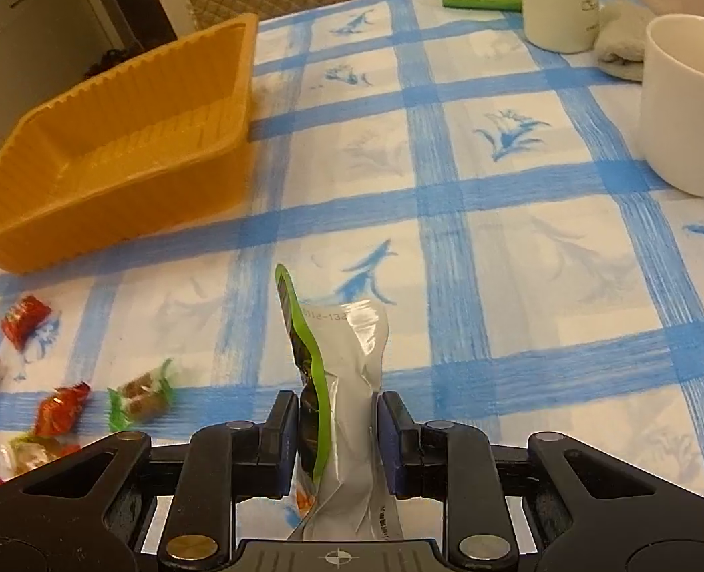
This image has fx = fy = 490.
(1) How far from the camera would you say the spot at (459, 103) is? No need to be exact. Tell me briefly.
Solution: 343 millimetres or so.
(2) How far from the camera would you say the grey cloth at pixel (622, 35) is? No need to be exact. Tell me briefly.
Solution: 312 millimetres or so.
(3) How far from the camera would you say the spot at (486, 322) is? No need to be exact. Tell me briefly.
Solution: 231 millimetres or so.
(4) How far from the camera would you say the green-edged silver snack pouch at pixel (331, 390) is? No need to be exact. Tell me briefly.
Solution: 133 millimetres or so.
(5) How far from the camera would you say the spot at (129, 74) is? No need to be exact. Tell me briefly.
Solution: 407 millimetres or so.
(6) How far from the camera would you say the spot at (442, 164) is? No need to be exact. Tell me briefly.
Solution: 307 millimetres or so.
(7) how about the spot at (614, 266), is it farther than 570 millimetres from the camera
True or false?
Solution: False.
